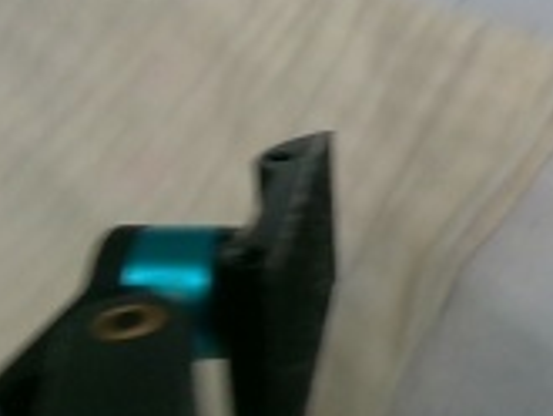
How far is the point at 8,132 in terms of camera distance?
0.174m

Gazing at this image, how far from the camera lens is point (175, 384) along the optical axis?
2.41 inches

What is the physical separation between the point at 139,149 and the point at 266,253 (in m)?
0.095

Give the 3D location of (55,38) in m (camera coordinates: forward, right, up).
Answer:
(0.189, -0.053, 0.042)

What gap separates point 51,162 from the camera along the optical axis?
0.167 meters

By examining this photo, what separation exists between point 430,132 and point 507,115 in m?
0.017

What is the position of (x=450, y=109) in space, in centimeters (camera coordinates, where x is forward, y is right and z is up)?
(15.6, 3.8, 2.2)

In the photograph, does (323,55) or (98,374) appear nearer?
(98,374)

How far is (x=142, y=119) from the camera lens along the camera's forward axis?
17.0 cm

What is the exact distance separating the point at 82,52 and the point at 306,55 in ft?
0.180

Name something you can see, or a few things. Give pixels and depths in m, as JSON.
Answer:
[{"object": "cloth", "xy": [35, 65], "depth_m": 0.185}]

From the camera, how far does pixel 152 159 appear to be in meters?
0.163

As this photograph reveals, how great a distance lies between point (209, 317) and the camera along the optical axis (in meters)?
0.078

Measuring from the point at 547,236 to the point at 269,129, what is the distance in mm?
64

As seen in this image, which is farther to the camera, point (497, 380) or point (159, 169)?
point (159, 169)

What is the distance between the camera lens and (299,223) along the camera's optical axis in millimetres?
83

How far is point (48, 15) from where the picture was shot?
0.195 meters
